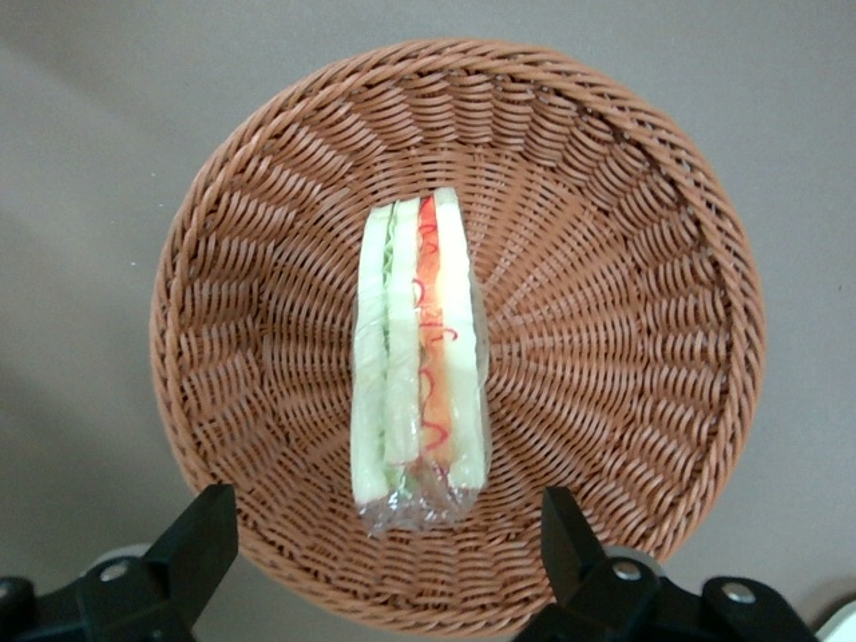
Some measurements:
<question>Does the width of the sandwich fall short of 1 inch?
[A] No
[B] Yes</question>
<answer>[A]</answer>
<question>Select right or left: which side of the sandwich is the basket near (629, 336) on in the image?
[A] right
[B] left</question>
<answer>[A]</answer>
